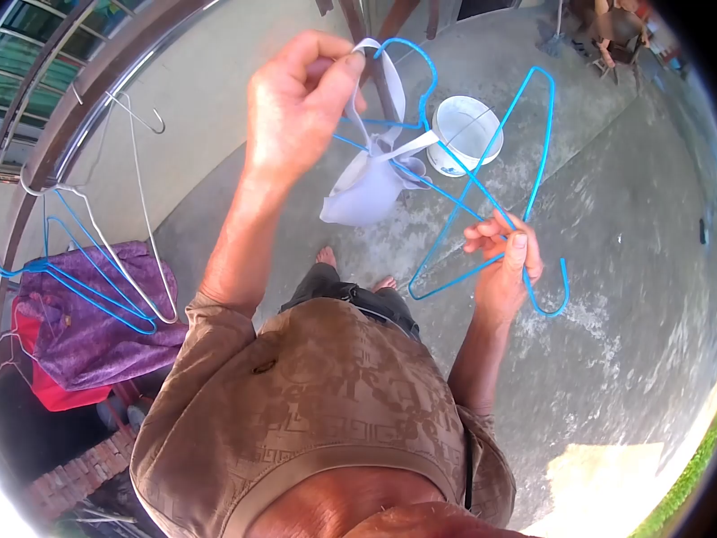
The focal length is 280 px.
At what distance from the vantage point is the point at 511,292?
0.270m

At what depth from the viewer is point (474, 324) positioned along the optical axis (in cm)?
33.9

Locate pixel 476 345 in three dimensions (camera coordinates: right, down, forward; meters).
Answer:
(0.159, 0.100, 0.333)

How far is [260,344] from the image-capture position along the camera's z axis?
0.299 m

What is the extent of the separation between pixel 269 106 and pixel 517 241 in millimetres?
246

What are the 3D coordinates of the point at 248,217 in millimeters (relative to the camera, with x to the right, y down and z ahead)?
(-90, -43, 211)

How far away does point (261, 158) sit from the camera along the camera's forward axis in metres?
0.175

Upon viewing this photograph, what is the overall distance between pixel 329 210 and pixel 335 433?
32.7 cm

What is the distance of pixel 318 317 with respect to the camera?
359 mm

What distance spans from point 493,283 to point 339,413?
209mm

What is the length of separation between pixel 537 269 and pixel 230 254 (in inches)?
12.71

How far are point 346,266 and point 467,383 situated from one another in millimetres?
1063

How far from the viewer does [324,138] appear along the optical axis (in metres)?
0.173

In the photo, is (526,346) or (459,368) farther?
(526,346)

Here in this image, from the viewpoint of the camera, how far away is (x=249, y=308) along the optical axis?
12.81 inches

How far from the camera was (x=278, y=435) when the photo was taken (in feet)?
0.522

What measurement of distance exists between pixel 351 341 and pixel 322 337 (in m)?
0.033

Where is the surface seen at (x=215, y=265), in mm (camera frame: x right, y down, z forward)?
(-149, -4, 261)

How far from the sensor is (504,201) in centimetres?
121.9
